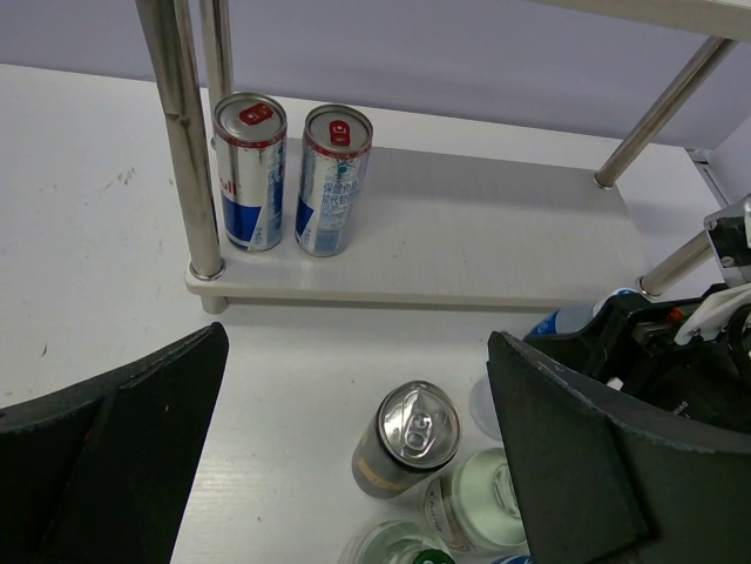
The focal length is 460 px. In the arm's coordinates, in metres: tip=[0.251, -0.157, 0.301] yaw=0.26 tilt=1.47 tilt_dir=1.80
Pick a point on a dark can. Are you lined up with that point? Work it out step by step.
Dark can: pixel (411, 440)
Going straight down, the gripper lands at: (287, 492)
Gap right in the image ~ 0.065 m
Gap up in the image ~ 0.011 m
Image right, in the arm's axes = (cos(yaw), sin(yaw)) = (cos(0.26), sin(0.26)) = (0.966, 0.257)
Image up, in the arm's axes = (-sin(yaw), cos(yaw)) = (-0.257, 0.966)
Move = gap right * image right + gap up * image up = 0.065 * (0.966, 0.257) + 0.011 * (-0.257, 0.966) = (0.060, 0.027) m
New position = tip + move = (0.251, -0.157) + (0.060, 0.027) = (0.311, -0.130) m
Length of the move = sqrt(0.060**2 + 0.027**2) = 0.066 m
Lined up (within 0.02 m)? 0.066 >= 0.02, so no
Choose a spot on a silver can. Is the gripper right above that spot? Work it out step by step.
Silver can: pixel (249, 120)
Going straight down, the gripper lands at: (287, 492)
Gap right in the image ~ -0.066 m
Gap up in the image ~ 0.217 m
Image right, in the arm's axes = (cos(yaw), sin(yaw)) = (cos(0.26), sin(0.26)) = (0.966, 0.257)
Image up, in the arm's axes = (-sin(yaw), cos(yaw)) = (-0.257, 0.966)
Move = gap right * image right + gap up * image up = -0.066 * (0.966, 0.257) + 0.217 * (-0.257, 0.966) = (-0.120, 0.193) m
New position = tip + move = (0.251, -0.157) + (-0.120, 0.193) = (0.131, 0.036) m
Length of the move = sqrt((-0.120)**2 + 0.193**2) = 0.227 m
Lined up (within 0.02 m)? 0.227 >= 0.02, so no
